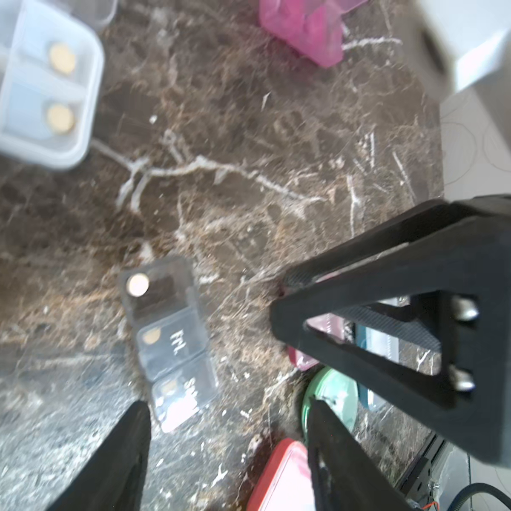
- State the lateral offset of the translucent pink weekday pillbox with respect to the gripper tips.
- Right: 2.5 inches
- wrist camera vertical offset from the gripper's centerline to the translucent pink weekday pillbox
- Up: 5.6 inches
- If the end effector travels 5 inches straight along where it's pointed, does it stop short of the translucent pink weekday pillbox? Return a boolean.
- True
